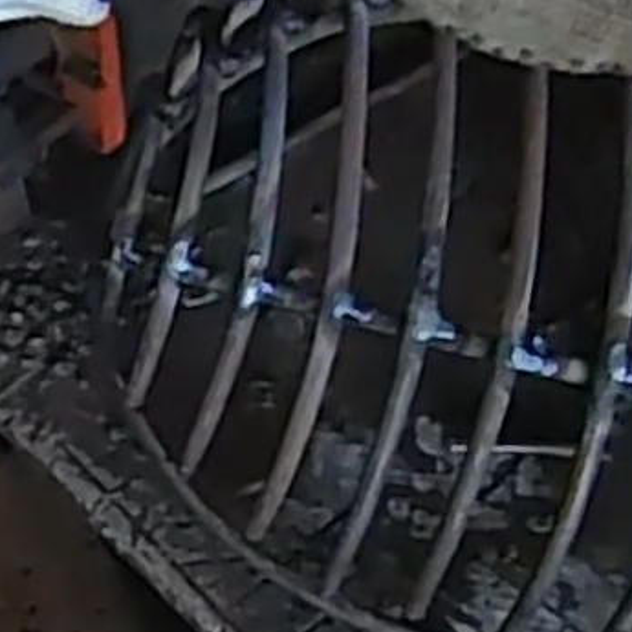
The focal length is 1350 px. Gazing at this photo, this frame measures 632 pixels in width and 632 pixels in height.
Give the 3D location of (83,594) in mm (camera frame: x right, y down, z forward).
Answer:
(-196, 235, 1139)

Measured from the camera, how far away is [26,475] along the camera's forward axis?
121.3cm

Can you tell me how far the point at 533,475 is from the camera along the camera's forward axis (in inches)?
13.49

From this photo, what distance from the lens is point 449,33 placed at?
0.278 meters

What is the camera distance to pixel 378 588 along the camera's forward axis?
0.321 metres

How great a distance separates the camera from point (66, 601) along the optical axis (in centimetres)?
113.7

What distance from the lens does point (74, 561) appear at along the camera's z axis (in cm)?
115.4

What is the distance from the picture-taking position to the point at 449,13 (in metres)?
0.273

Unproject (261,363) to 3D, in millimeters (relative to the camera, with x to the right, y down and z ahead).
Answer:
(-14, 13, 357)

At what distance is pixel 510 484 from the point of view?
1.113ft

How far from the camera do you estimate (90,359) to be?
355 mm
